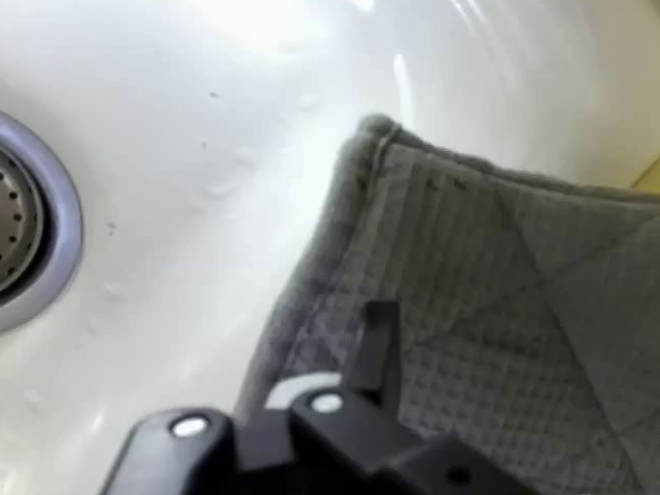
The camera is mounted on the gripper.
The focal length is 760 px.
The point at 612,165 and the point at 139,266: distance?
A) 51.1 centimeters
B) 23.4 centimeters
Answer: B)
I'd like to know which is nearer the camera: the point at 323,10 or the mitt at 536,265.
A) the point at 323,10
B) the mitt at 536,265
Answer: B)
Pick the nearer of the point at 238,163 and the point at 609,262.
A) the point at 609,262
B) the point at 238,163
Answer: A)
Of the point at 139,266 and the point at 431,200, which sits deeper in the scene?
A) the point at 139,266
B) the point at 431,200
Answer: A)
